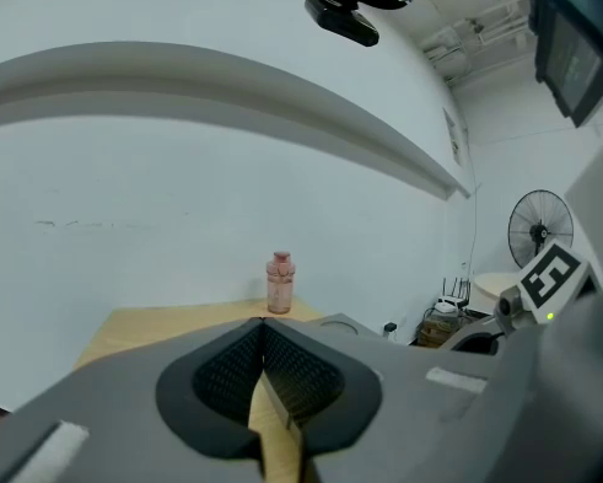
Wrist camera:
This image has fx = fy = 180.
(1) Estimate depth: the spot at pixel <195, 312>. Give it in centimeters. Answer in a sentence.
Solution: From the lens, the spot at pixel <195, 312> is about 47.1 cm away.
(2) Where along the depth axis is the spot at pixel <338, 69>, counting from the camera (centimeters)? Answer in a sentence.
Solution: Seen from the camera, the spot at pixel <338, 69> lies at a depth of 59.6 cm.
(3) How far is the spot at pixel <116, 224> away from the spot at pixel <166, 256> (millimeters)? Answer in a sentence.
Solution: Taking depth into account, the spot at pixel <116, 224> and the spot at pixel <166, 256> are 179 mm apart.
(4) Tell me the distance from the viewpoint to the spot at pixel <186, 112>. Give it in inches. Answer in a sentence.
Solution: The spot at pixel <186, 112> has a depth from the camera of 17.6 in.
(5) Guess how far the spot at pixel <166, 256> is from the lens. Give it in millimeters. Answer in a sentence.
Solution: The distance between the lens and the spot at pixel <166, 256> is 455 mm.
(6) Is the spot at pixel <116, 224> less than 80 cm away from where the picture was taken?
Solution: yes
